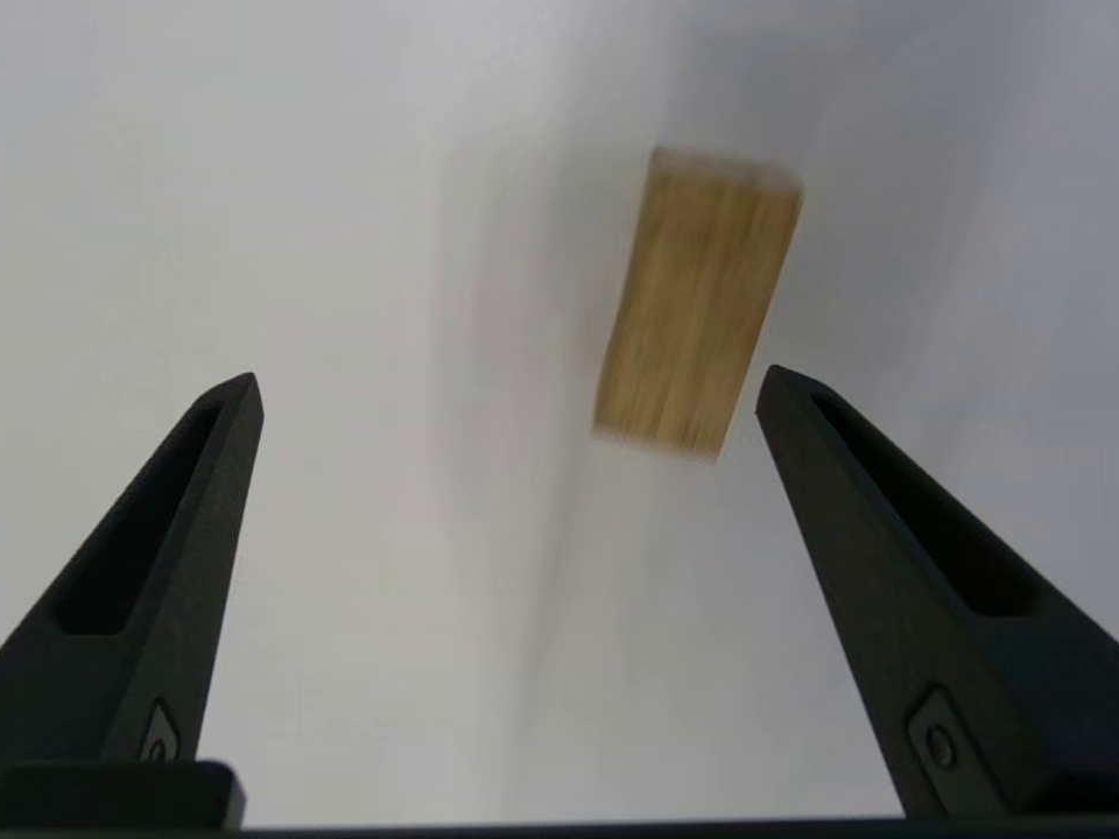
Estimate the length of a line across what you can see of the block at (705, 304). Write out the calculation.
Actual span ≈ 2.8 cm
Edge pixels: (624, 286), (765, 318)
Apparent span = √((765 - 624)² + (318 - 286)²) = 145 px
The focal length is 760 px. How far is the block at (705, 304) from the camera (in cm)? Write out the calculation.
Distance = focal length × actual span / apparent span = 760 × 2.8 / 145 = 14.7 cm
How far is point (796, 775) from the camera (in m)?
0.245
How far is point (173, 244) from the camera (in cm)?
21.0
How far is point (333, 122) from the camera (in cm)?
18.3
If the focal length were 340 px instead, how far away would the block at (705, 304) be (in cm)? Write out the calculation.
Distance = focal length × actual span / apparent span = 340 × 2.8 / 145 = 6.6 cm
